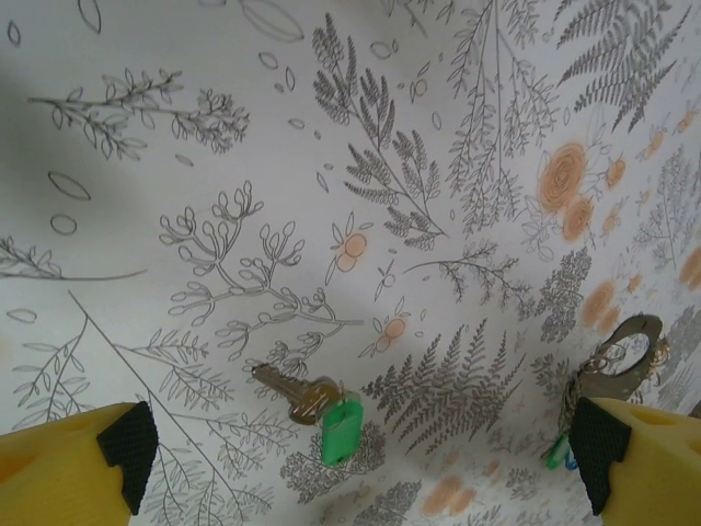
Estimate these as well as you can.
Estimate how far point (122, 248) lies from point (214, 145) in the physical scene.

1.7 inches or so.

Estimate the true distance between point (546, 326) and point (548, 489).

11.1 inches

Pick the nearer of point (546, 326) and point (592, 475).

Point (592, 475) is nearer the lens.

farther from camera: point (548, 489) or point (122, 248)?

That's point (548, 489).

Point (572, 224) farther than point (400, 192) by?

Roughly 3.4 inches farther from the camera.

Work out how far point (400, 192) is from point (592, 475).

Approximately 4.9 inches.

